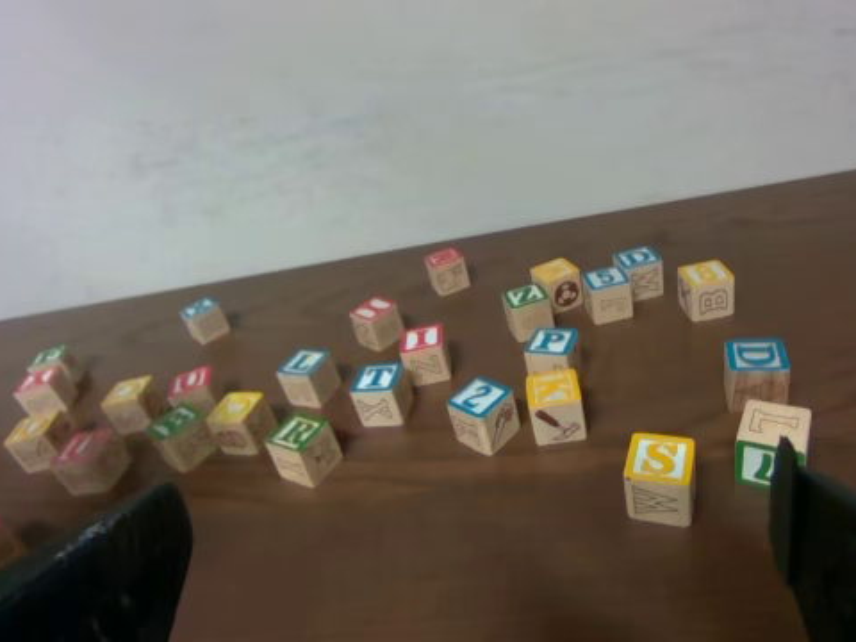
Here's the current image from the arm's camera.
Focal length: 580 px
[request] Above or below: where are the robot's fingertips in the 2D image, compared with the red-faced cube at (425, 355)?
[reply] below
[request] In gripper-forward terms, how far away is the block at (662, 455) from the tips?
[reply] approximately 15.4 cm
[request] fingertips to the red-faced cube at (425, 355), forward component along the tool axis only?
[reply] approximately 28.4 cm
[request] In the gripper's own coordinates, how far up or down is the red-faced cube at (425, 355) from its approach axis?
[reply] down 11.9 cm
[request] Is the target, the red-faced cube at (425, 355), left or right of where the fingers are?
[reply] left
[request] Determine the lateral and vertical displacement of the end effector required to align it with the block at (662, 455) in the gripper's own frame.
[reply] right 9.0 cm / down 10.4 cm
